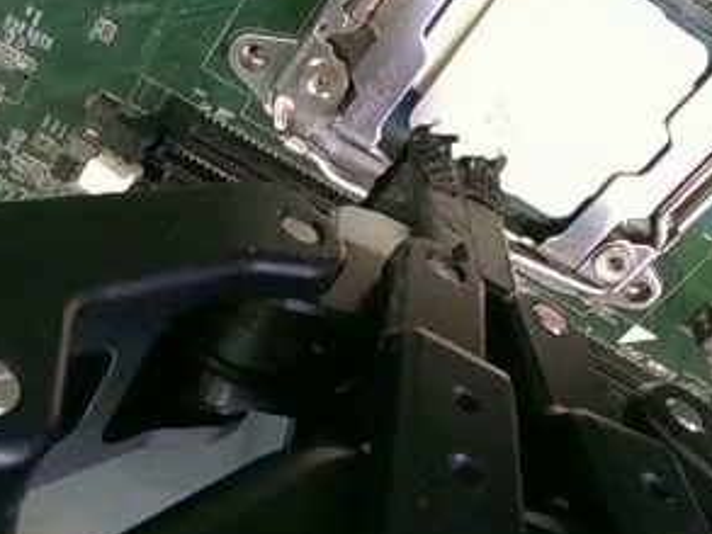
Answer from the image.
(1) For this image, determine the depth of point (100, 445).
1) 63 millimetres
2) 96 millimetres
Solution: 2
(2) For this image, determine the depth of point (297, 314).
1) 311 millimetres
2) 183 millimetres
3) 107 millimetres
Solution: 3
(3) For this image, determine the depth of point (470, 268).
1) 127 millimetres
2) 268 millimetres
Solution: 1
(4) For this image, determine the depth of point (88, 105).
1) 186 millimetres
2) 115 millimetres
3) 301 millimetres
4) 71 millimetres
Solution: 1
